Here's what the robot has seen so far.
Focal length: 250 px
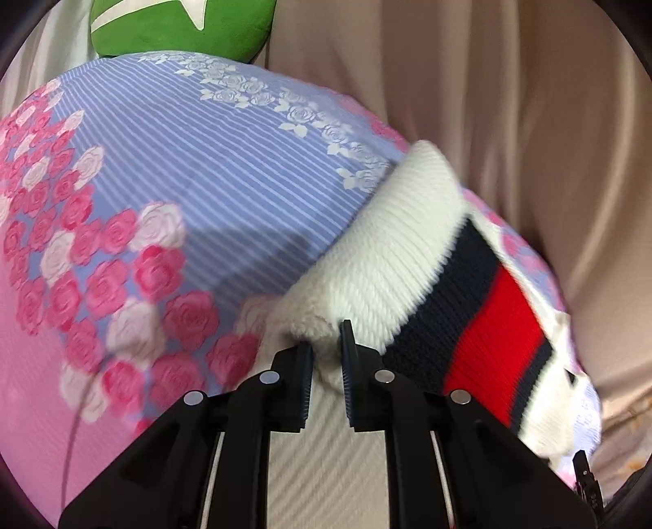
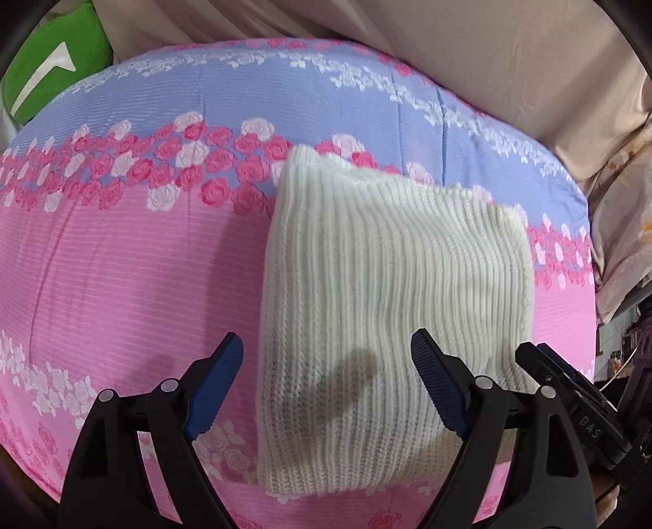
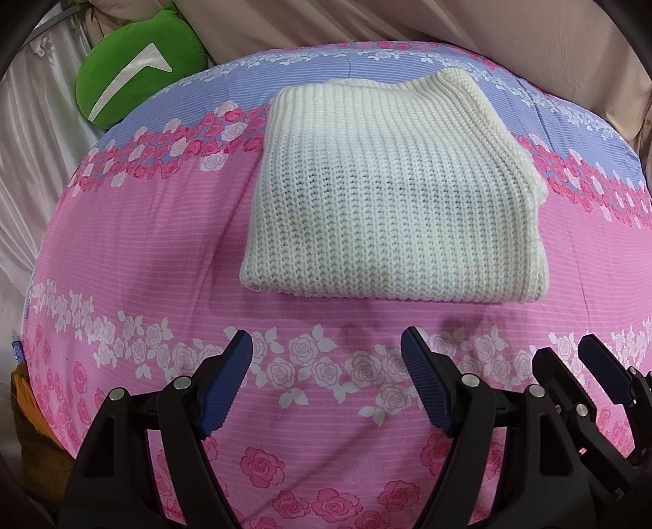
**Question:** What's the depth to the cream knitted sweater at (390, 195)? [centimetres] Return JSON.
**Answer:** {"estimate_cm": 14.5}

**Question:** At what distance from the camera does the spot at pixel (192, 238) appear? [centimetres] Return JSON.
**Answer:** {"estimate_cm": 21.3}

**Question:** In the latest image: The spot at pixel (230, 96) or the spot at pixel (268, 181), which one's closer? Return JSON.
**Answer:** {"estimate": "spot at pixel (268, 181)"}

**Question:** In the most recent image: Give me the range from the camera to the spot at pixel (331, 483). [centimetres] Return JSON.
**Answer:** {"estimate_cm": 13.3}

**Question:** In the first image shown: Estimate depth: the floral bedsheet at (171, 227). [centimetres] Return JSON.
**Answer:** {"estimate_cm": 12.6}

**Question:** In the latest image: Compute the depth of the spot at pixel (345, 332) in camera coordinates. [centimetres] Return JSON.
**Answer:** {"estimate_cm": 17.3}

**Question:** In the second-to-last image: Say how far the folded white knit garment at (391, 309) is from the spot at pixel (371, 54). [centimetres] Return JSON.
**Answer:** {"estimate_cm": 43.1}

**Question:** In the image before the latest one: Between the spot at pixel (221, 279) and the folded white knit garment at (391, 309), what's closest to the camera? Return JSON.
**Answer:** {"estimate": "folded white knit garment at (391, 309)"}

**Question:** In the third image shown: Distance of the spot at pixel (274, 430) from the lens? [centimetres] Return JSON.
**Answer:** {"estimate_cm": 15.1}

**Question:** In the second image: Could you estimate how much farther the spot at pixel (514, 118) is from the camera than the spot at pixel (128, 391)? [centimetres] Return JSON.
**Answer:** {"estimate_cm": 21.0}

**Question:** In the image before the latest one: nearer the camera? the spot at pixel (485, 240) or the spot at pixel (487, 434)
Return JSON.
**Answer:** {"estimate": "spot at pixel (487, 434)"}

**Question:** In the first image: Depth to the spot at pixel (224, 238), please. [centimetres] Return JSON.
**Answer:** {"estimate_cm": 13.6}

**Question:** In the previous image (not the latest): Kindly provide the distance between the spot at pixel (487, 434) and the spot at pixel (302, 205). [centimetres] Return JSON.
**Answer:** {"estimate_cm": 14.4}

